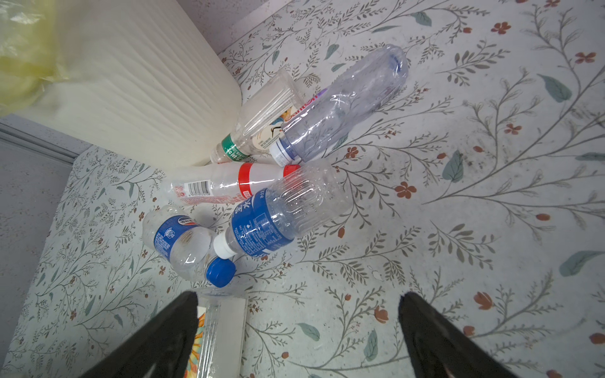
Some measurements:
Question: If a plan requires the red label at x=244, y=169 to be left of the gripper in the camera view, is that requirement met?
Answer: yes

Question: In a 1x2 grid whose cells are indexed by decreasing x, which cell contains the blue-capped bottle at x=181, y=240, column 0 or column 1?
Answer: column 1

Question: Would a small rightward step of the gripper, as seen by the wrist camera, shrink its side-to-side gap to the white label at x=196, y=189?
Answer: no

